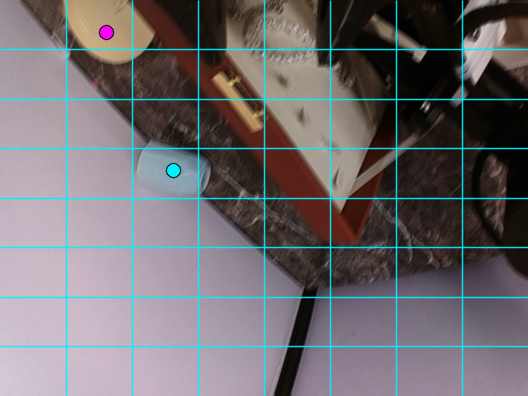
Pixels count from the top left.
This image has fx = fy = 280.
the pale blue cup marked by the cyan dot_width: 3.0 inches
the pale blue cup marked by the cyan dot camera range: 17.0 inches
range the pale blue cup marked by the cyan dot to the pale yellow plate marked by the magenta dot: 9.8 inches
